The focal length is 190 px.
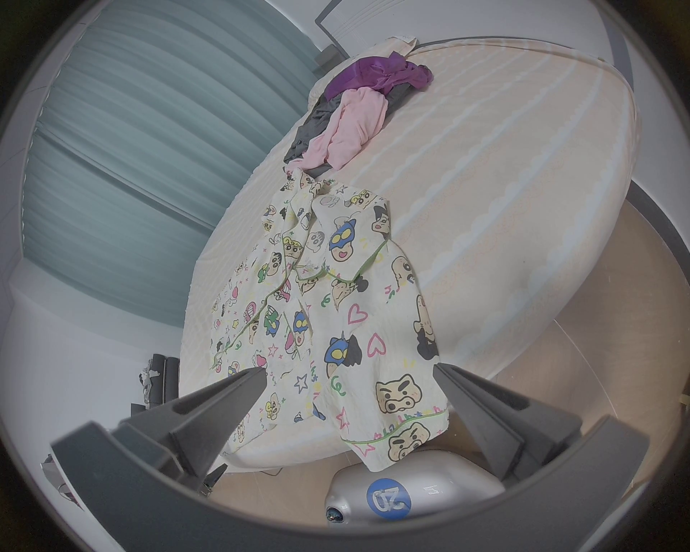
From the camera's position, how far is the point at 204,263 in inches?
40.50

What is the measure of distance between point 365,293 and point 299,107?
1.679 metres

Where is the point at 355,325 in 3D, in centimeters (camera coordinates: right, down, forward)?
(1.1, 5.0, 19.1)

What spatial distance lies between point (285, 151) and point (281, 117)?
2.564ft

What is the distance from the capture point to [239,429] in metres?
0.268

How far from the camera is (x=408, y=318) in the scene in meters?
0.171

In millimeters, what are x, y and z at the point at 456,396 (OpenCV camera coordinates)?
(49, 52, 66)

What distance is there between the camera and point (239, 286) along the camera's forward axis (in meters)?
0.447

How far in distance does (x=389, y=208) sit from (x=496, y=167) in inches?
5.87

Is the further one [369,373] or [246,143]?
[246,143]

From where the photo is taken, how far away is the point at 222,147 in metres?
1.090

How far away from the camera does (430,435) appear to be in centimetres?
13.6

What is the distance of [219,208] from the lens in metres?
1.384

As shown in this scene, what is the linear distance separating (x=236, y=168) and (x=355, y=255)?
5.226 ft

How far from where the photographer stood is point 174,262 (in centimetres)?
143.6

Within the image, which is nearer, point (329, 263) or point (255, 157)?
point (329, 263)

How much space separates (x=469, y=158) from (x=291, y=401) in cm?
40.3

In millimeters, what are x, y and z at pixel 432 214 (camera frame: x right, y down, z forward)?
(102, -73, 202)

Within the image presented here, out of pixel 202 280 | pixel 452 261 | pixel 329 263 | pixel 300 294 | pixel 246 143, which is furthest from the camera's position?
pixel 246 143

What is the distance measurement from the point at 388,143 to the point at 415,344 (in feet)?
1.130

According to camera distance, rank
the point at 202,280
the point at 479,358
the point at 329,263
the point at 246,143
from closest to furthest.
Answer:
the point at 479,358
the point at 329,263
the point at 202,280
the point at 246,143

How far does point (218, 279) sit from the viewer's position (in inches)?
25.59

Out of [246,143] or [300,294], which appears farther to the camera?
[246,143]
